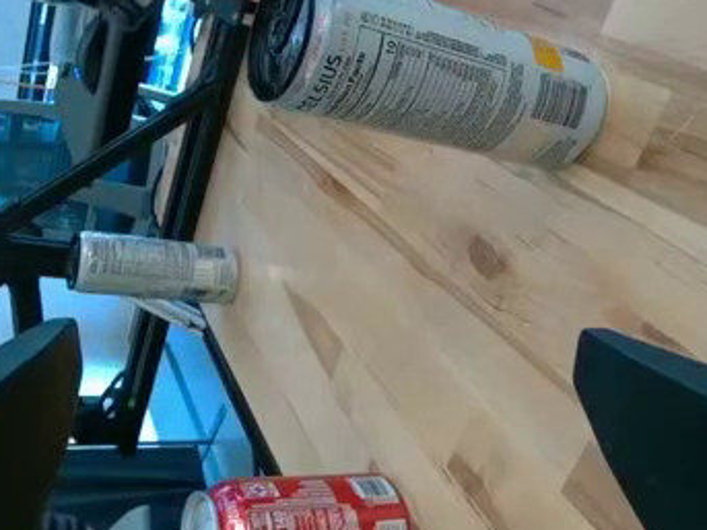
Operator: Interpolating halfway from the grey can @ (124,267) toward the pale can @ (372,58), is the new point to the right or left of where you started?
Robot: Right
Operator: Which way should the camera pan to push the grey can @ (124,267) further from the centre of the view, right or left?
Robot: Right
